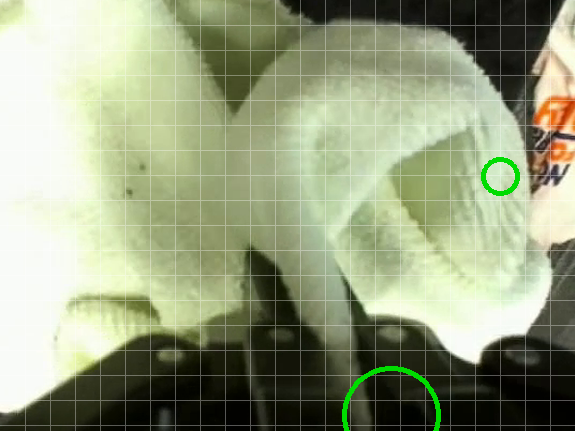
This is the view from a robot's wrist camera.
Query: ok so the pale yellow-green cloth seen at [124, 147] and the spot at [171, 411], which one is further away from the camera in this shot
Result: pale yellow-green cloth seen at [124, 147]
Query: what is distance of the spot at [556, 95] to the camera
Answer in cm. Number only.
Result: 126.4
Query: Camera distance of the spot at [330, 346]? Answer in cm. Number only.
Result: 14.4
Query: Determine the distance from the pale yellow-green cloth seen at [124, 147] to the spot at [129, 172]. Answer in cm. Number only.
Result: 0.6
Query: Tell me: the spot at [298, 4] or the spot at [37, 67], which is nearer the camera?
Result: spot at [37, 67]
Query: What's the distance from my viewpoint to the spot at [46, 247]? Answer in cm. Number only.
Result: 20.0
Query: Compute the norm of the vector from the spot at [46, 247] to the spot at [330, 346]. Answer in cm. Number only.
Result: 9.2
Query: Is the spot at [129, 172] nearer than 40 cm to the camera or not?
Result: Yes.
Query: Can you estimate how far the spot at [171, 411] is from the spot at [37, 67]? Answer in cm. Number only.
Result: 10.1
